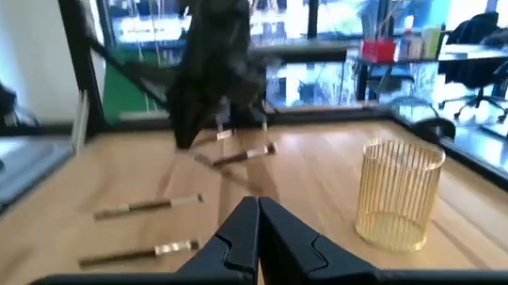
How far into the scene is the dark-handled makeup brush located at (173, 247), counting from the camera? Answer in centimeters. 35.6
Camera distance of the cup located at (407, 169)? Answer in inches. 11.9
